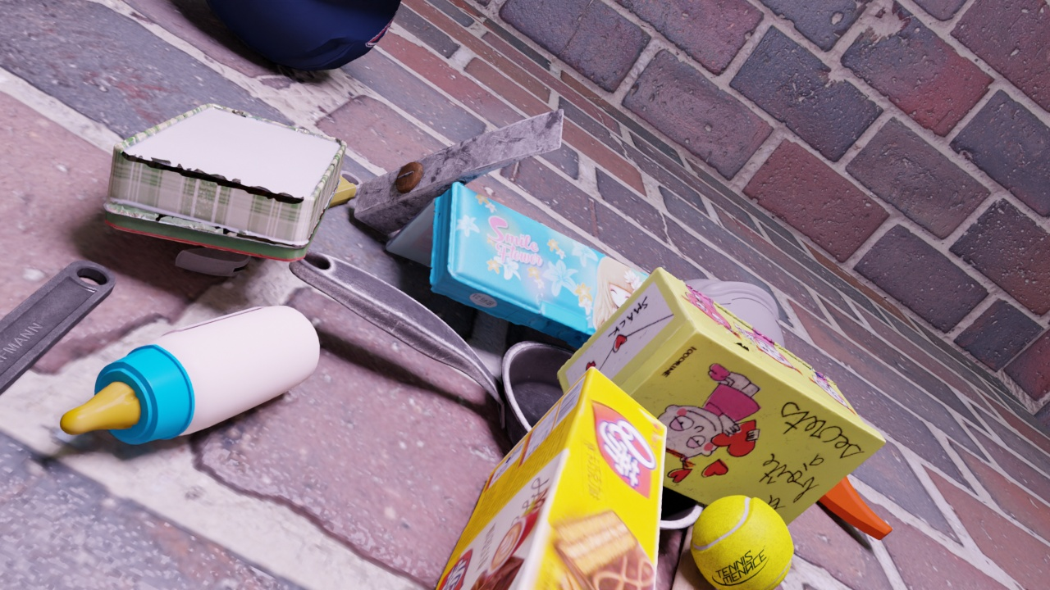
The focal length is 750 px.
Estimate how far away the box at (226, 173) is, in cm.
51.2
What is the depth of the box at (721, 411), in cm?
55.6
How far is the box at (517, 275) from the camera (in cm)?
66.5
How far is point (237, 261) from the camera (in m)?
0.587
